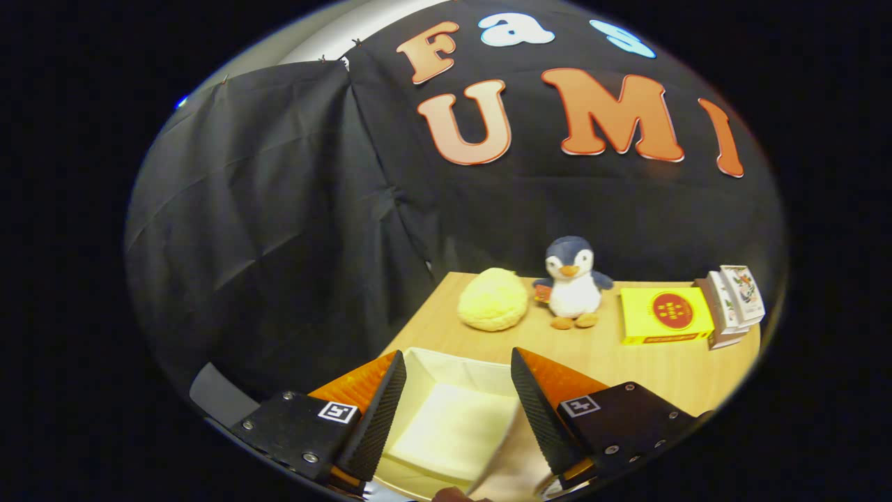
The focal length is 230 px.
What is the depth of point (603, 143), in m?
0.411
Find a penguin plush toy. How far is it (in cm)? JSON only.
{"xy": [571, 282], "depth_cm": 44.0}
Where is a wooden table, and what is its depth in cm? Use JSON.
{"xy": [627, 362], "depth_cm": 31.9}
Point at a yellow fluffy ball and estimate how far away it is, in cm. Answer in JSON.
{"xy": [493, 300], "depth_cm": 47.4}
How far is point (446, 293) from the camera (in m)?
0.699
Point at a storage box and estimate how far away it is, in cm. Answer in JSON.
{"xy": [453, 411], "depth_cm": 33.1}
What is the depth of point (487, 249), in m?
0.901
